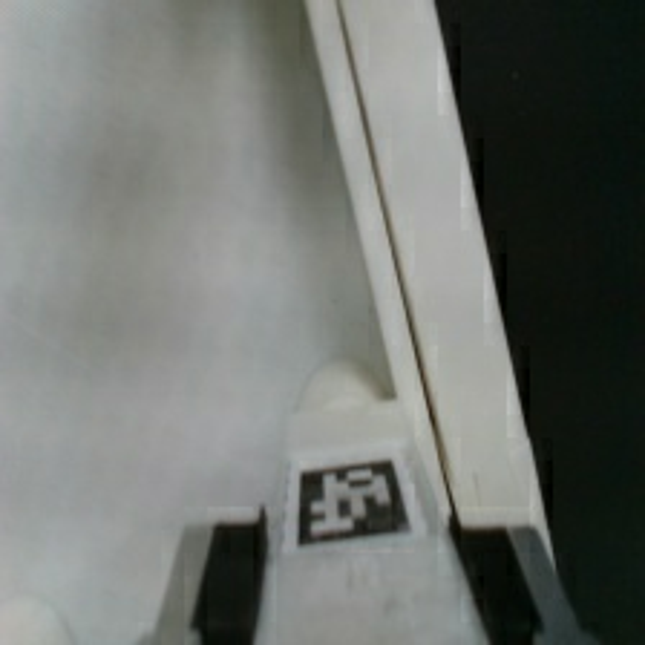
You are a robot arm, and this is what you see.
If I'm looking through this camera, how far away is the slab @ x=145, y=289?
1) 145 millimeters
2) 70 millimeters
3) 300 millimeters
1
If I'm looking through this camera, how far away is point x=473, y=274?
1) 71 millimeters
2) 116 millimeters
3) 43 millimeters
2
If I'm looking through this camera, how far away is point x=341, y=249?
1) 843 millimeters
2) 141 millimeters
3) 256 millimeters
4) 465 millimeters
2
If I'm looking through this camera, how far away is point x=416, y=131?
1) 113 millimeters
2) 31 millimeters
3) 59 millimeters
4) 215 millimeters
1
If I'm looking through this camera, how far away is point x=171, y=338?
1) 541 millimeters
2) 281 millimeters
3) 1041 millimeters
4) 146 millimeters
4
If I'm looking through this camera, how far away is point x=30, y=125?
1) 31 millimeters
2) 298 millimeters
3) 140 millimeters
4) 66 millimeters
3
